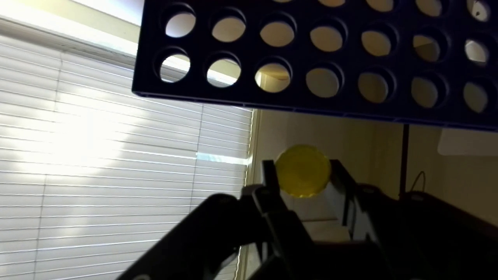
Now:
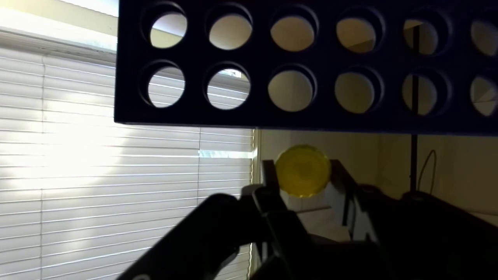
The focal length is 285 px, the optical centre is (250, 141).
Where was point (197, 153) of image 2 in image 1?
[195, 155]
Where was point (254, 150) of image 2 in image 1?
[249, 157]
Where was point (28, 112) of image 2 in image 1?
[42, 101]
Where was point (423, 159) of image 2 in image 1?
[413, 180]
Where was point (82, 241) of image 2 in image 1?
[78, 228]
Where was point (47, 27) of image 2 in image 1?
[68, 26]
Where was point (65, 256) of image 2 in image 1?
[60, 240]
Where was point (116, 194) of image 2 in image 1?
[115, 186]
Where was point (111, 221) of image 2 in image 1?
[107, 211]
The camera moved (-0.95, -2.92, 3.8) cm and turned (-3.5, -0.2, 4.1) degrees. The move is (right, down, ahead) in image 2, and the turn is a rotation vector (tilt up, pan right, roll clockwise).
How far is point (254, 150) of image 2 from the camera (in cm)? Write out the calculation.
In image 1: (249, 157)
Lens distortion: small
With the camera's turn undone = (249, 157) rotated by (3.5, 0.2, -4.1) degrees = (251, 140)
Disparity in y = 140 − 150 = -10 px
Pixels from centre = 140 − 141 = -1 px
Depth = (focal length × move down − pixels from centre × move ahead) ÷ disparity = (285 × (-2.92) − (-1) × 3.8) ÷ (-10) = (-832.2 − (-3.8)) ÷ (-10) = -828.4 ÷ (-10) = 82.8 cm
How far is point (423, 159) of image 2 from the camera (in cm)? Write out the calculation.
In image 1: (413, 180)
Lens distortion: small
With the camera's turn undone = (413, 180) rotated by (3.5, 0.2, -4.1) degrees = (415, 151)
Disparity in x = 415 − 423 = -8 px, too small to triangulate
Depth by eye ≈ 105.3 cm
